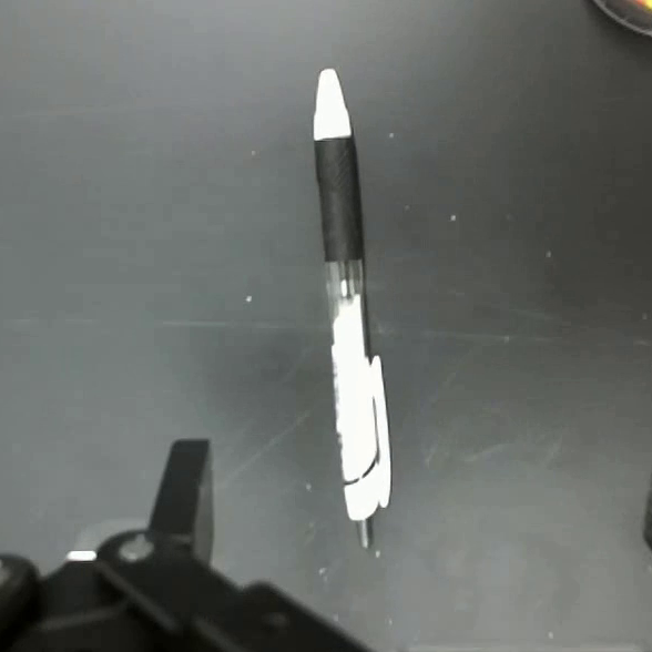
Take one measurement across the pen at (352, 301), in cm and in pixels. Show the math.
Actual span ≈ 14.2 cm
Endpoints: (335, 72), (371, 544)
Apparent span = √((371 − 335)² + (544 − 72)²) = 473 px
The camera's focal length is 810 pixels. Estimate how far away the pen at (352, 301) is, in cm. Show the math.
Distance = focal length × actual span / apparent span = 810 × 14.2 / 473 = 24.3 cm
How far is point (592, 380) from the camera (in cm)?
23.7
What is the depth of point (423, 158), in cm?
23.7
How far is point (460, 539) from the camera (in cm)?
25.0
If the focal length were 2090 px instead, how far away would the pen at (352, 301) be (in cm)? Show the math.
Distance = focal length × actual span / apparent span = 2090 × 14.2 / 473 = 62.7 cm
